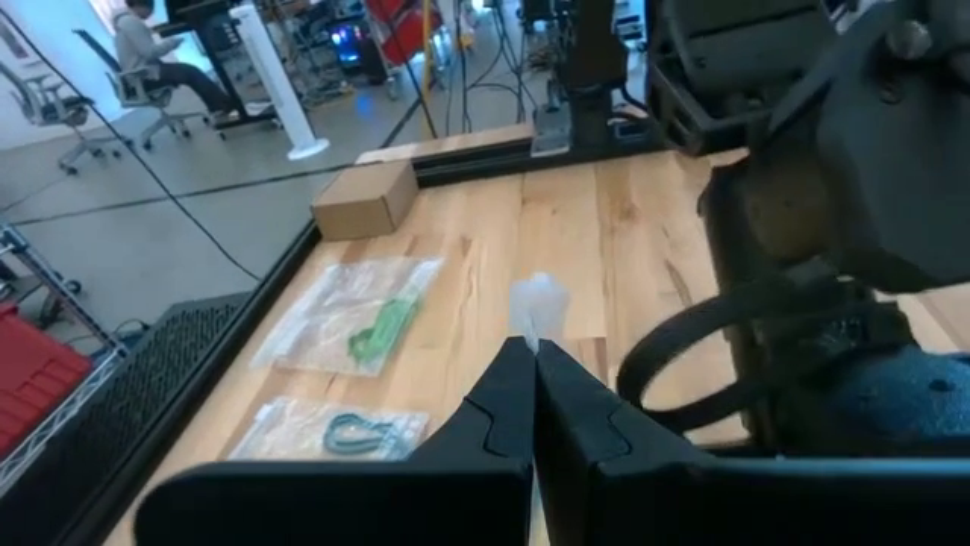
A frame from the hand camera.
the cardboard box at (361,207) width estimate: 13 cm
